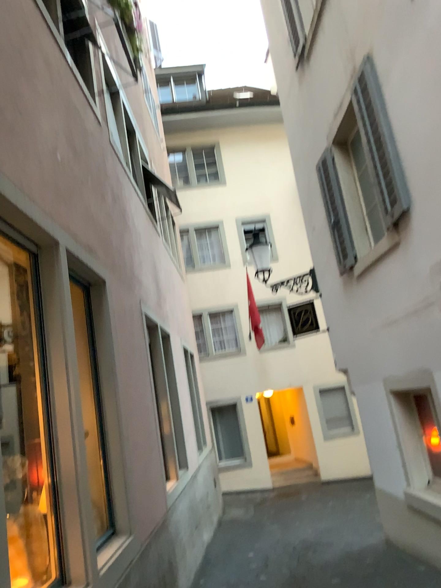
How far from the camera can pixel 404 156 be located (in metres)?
4.12

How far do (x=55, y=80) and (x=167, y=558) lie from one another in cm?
418

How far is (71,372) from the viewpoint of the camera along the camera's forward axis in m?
3.00

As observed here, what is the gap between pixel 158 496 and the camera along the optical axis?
4.62 metres

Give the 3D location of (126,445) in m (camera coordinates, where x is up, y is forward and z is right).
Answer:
(-1.26, 3.91, -0.74)

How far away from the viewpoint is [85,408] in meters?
3.88

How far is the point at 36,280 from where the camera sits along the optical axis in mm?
3074

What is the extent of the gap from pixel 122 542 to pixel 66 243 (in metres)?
2.05

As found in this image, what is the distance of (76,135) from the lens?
13.2 ft

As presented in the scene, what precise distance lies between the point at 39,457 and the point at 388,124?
3.77 metres

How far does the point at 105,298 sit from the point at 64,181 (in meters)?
1.11

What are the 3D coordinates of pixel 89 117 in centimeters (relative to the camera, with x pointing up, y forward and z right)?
(167, 478, -127)

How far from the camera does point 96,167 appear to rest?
4.63 meters

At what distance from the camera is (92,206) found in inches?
165

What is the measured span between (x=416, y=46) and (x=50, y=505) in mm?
4056

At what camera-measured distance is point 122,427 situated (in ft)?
12.8

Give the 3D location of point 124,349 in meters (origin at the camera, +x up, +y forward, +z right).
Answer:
(-0.54, 4.32, -0.84)
